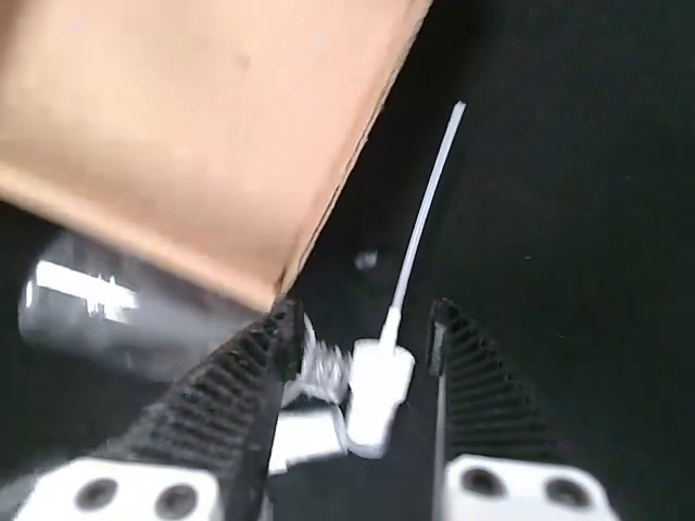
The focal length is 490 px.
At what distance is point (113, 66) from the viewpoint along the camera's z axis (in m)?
0.19

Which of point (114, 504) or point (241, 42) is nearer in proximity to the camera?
point (114, 504)

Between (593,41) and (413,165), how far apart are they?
8.7 cm

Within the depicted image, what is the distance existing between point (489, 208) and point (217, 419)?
147 mm

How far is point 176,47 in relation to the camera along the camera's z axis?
7.53 inches

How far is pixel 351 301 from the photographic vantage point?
0.20m

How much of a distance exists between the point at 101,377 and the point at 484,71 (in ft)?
0.65

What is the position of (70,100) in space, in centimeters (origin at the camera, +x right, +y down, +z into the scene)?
(-10.4, -5.9, 19.1)

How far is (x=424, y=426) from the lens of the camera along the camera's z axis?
8.29 inches

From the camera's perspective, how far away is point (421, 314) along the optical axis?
205mm

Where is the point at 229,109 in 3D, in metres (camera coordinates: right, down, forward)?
(-0.044, -0.057, 0.194)

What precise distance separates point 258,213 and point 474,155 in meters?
0.09

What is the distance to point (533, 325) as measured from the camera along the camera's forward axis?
0.21 m

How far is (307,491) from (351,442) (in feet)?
0.09

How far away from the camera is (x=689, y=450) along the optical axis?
0.22 m

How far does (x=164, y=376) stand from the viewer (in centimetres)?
19.7

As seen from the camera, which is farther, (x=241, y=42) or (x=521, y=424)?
(x=241, y=42)

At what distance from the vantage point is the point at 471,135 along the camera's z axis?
19.9cm

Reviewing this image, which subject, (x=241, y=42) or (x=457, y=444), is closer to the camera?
(x=457, y=444)

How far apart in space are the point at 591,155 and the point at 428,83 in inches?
2.89

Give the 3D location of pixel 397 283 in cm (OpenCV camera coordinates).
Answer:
(2.4, 1.2, 20.2)
